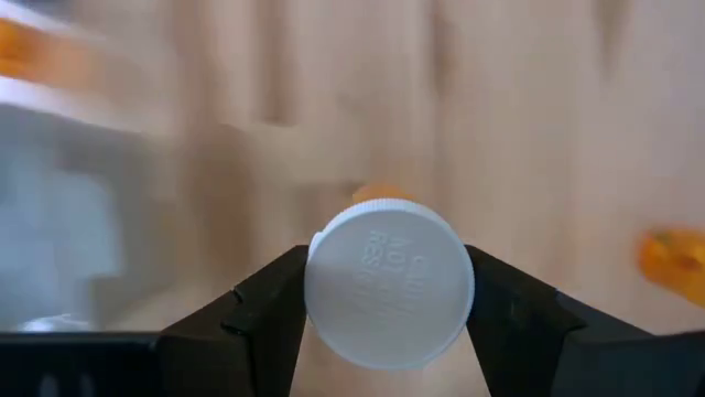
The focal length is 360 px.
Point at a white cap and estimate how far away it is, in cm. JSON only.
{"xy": [390, 277], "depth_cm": 9.0}
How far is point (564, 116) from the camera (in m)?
0.23
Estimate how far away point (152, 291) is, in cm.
26.5
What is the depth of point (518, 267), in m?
0.24
